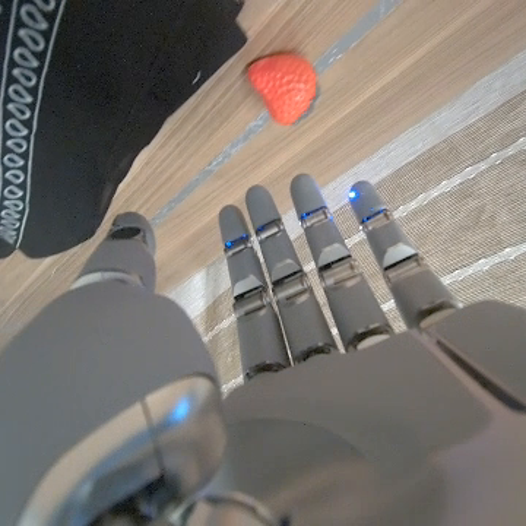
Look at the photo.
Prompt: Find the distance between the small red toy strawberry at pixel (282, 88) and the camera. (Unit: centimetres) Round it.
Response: That's 23 centimetres.

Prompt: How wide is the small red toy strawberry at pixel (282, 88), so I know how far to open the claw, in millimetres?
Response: I'd say 41 millimetres.

